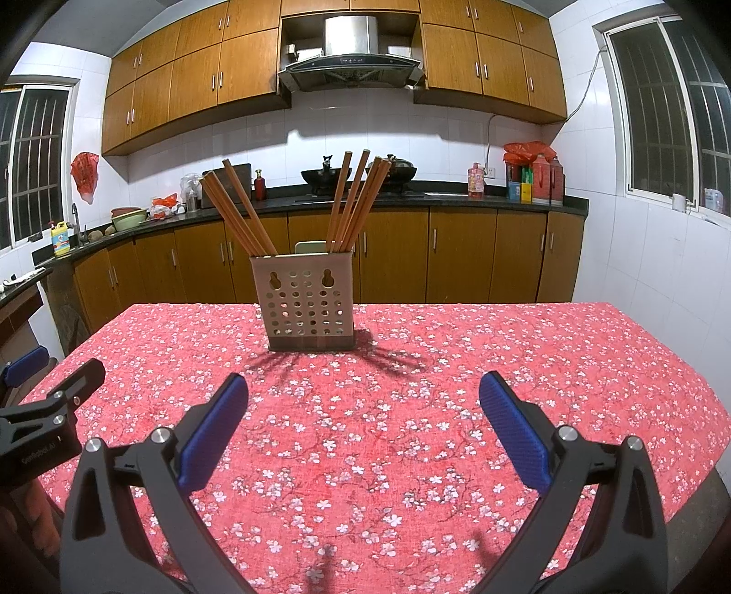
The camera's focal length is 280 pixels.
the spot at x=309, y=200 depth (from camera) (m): 1.49
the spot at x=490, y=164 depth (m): 1.83
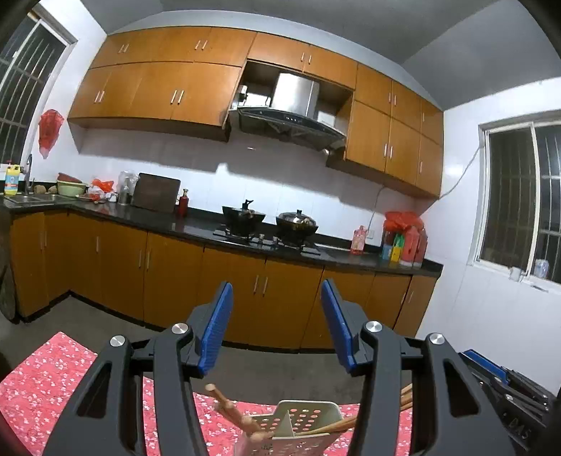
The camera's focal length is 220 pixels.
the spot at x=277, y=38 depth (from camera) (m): 1.33
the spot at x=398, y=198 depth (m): 2.07
